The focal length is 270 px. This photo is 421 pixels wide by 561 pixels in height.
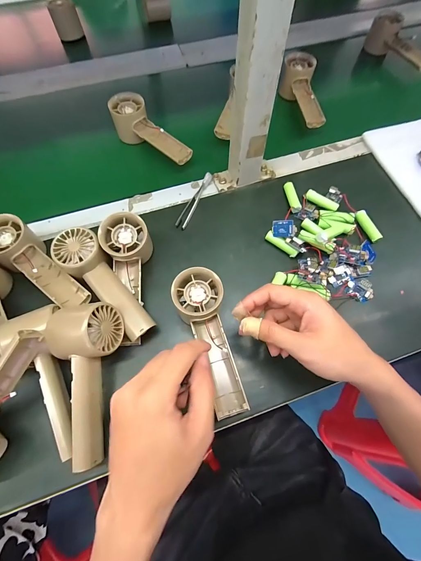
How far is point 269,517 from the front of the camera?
0.370m

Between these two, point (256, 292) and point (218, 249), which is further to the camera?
point (218, 249)

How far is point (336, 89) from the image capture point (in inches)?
26.35

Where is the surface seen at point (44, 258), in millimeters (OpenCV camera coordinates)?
(-214, -29, 346)

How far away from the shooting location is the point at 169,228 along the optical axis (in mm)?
392

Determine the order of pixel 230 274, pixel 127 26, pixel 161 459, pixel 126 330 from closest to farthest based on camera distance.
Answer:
pixel 161 459 → pixel 126 330 → pixel 230 274 → pixel 127 26

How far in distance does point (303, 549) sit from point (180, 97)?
124.7cm

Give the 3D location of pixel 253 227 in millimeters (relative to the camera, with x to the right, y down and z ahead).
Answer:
(62, -76, 387)

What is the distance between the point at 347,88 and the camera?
0.644 metres

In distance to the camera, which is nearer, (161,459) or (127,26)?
(161,459)

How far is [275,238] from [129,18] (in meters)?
0.998

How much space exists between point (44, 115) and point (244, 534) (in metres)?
1.868

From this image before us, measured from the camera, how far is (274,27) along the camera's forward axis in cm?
25.3

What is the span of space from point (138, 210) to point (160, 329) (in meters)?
0.182

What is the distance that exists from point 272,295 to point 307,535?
0.339 metres

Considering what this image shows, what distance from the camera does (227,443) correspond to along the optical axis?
0.469 metres

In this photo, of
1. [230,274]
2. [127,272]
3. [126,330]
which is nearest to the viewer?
[126,330]

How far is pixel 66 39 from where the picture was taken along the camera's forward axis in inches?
23.60

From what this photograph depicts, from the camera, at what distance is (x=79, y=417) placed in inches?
10.30

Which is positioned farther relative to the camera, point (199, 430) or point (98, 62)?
point (98, 62)

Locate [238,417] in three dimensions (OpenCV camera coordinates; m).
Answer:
(0.030, 0.149, 0.292)

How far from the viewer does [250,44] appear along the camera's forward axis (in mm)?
261

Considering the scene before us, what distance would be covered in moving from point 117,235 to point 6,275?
15.7 centimetres
